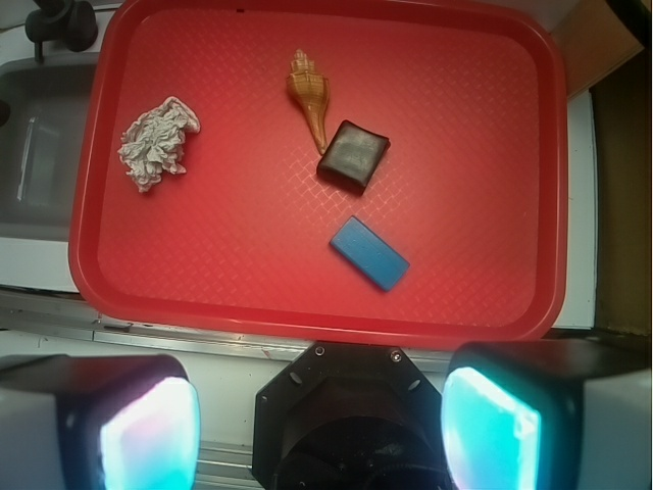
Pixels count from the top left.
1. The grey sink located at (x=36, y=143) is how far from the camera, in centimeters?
31
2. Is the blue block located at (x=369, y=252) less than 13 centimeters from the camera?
no
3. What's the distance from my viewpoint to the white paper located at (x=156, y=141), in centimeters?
28
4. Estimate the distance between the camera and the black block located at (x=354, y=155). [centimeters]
28
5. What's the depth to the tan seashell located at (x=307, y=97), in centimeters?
28
